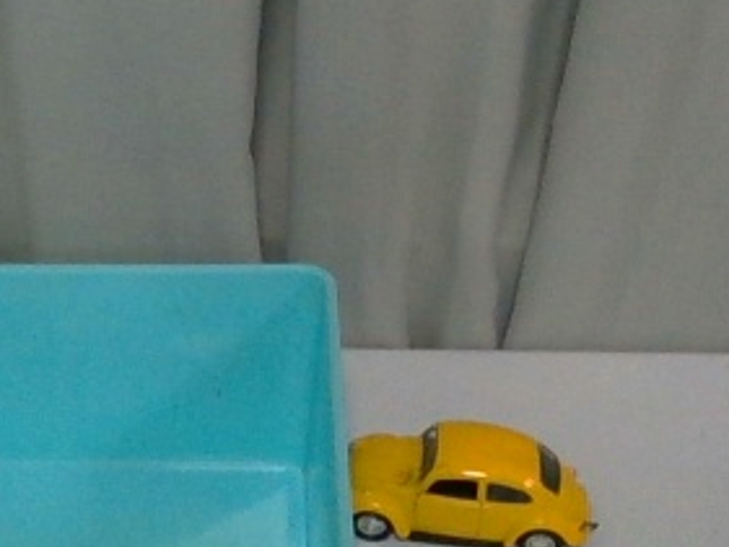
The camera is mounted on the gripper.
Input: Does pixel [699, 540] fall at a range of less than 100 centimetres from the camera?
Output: Yes.
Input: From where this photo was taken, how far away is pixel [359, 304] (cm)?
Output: Close to 53.1 centimetres.
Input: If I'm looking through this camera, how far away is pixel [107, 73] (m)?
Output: 0.441 metres.
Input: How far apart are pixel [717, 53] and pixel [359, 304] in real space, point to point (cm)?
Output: About 20.5 centimetres apart.
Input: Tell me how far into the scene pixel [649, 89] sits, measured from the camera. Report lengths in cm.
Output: I'd estimate 45.8 centimetres.
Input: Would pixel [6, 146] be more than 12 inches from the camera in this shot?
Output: Yes.
